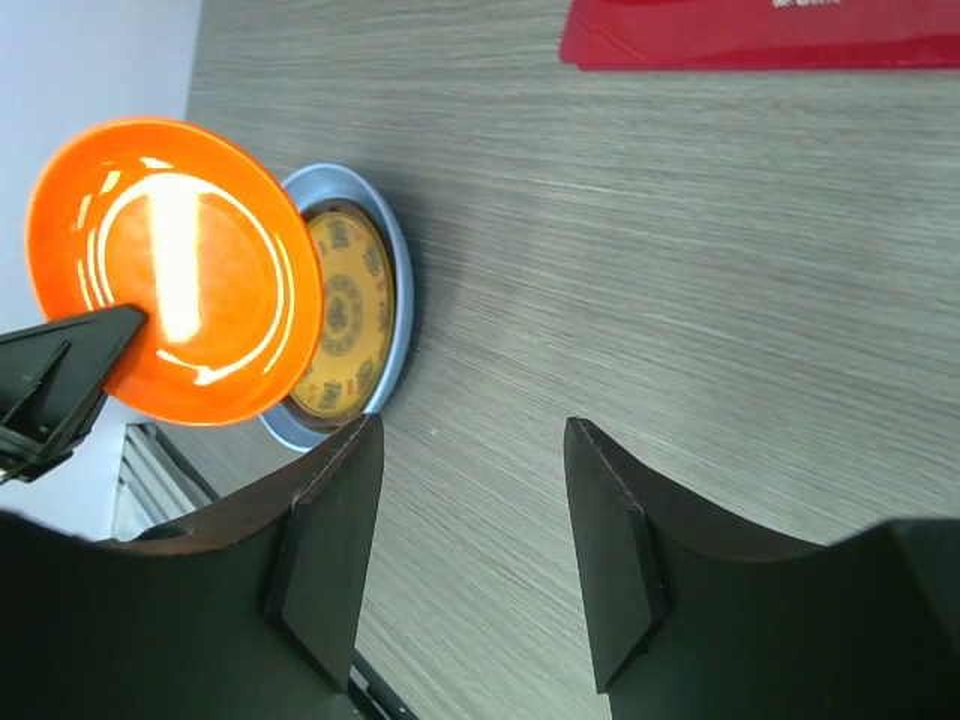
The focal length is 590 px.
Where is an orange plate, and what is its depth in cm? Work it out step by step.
Pixel: (155, 216)
Edge pixels: (72, 142), (284, 395)
Size in the image = sqrt((284 - 72)^2 + (395 - 142)^2) = 330 px
Actual size ≈ 14.9 cm
Distance from the camera = focal length * actual size / size in the image = 590 * 14.9 / 330 = 26.6 cm
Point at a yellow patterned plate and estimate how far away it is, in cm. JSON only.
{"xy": [335, 390], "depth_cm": 39.7}
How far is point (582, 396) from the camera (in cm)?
28.9
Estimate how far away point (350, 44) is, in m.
0.423
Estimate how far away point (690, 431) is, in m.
0.252
